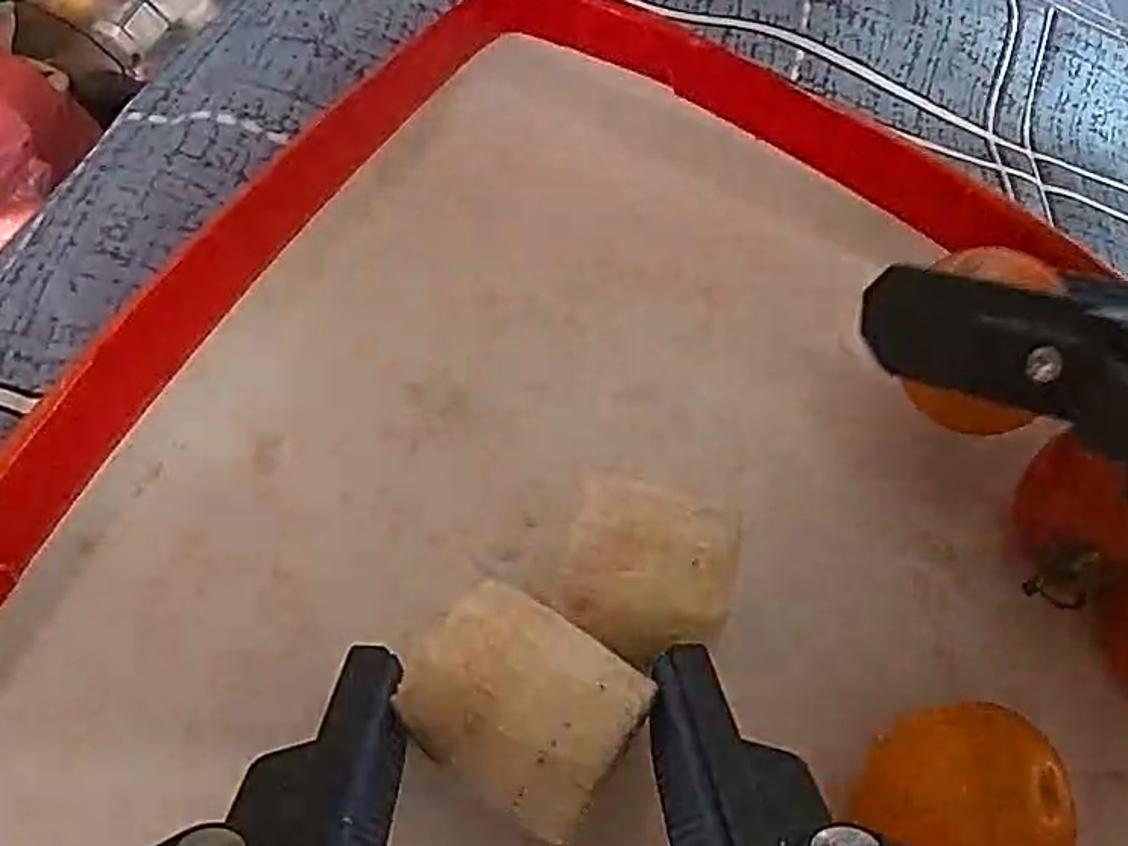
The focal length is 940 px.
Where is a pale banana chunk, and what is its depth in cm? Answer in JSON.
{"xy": [507, 693], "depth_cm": 10.7}
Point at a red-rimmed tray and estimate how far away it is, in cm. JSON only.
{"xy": [785, 192], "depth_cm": 19.5}
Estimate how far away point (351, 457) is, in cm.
14.7
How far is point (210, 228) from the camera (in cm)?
13.1
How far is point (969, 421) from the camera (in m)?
0.160
